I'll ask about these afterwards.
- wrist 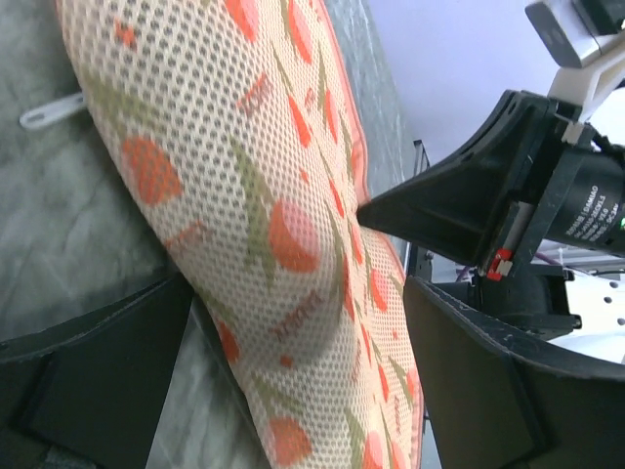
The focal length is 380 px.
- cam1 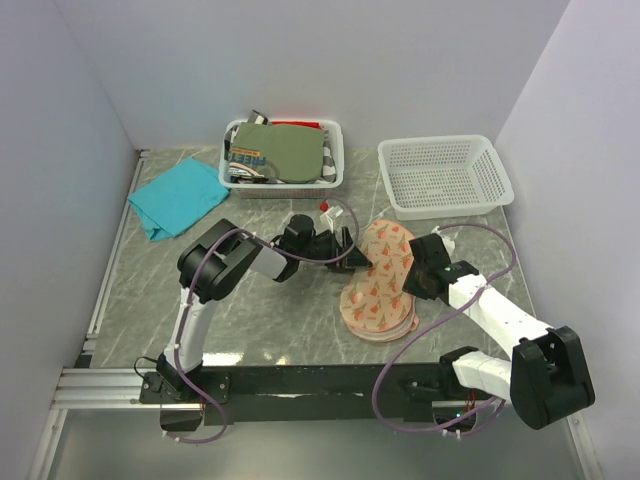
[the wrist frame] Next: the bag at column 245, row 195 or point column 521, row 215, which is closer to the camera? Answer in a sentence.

For the bag at column 245, row 195 versus point column 521, row 215, closer to the camera is the bag at column 245, row 195.

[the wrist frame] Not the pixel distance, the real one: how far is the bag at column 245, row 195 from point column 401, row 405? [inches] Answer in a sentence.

The estimated distance from point column 401, row 405 to the bag at column 245, row 195 is 7.5 inches.

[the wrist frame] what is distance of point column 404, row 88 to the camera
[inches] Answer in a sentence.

The depth of point column 404, row 88 is 21.9 inches.

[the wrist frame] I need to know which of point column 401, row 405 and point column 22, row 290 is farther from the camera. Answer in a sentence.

As for point column 401, row 405 and point column 22, row 290, the farther away is point column 401, row 405.

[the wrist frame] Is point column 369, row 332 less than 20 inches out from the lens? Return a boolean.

True

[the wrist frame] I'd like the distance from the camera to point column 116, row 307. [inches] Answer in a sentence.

Point column 116, row 307 sits 4.1 inches from the camera.

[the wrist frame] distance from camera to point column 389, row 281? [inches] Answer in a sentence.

The range from the camera to point column 389, row 281 is 10.6 inches.

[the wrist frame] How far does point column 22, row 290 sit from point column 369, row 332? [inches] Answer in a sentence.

Point column 369, row 332 and point column 22, row 290 are 6.9 inches apart.

